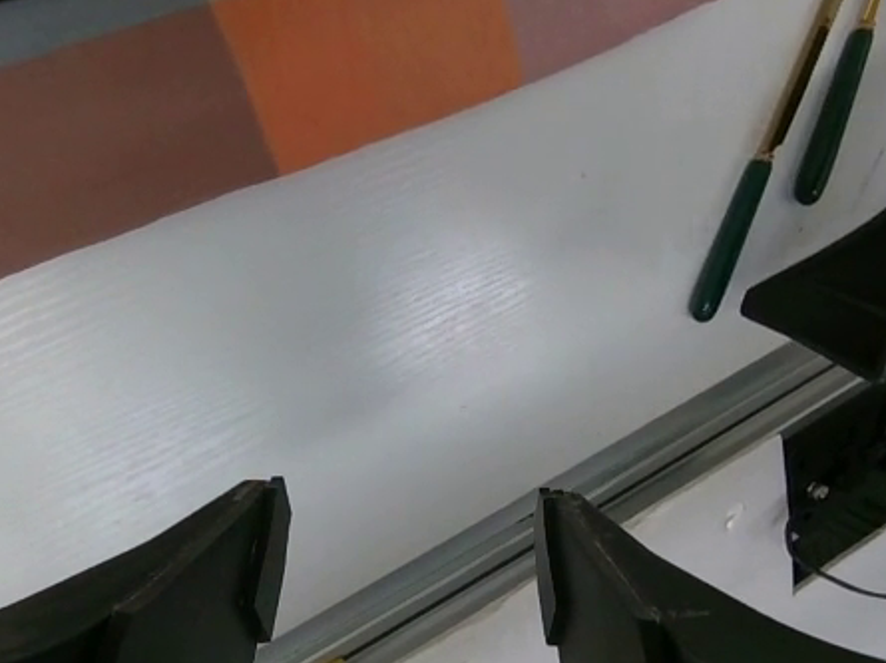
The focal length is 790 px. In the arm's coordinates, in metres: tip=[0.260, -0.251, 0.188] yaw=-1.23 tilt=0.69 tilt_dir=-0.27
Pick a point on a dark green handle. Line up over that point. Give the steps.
Dark green handle: at (829, 134)
Spot straight below the gripper: (225, 321)
Offset right in the image ~ 0.297 m
Offset up in the image ~ 0.073 m
Image right, in the arm's axes = (cos(yaw), sin(yaw)) = (cos(-1.23), sin(-1.23)) = (0.334, -0.942)
Image up, in the arm's axes = (-sin(yaw), cos(yaw)) = (0.942, 0.334)
Move = offset right * image right + offset up * image up = 0.297 * (0.334, -0.942) + 0.073 * (0.942, 0.334) = (0.168, -0.255) m
New position = tip + move = (0.260, -0.251) + (0.168, -0.255) = (0.428, -0.506) m
Distance to move = sqrt(0.168**2 + (-0.255)**2) = 0.305 m
Lined up before the move (within 0.02 m)? 0.305 >= 0.02, so no
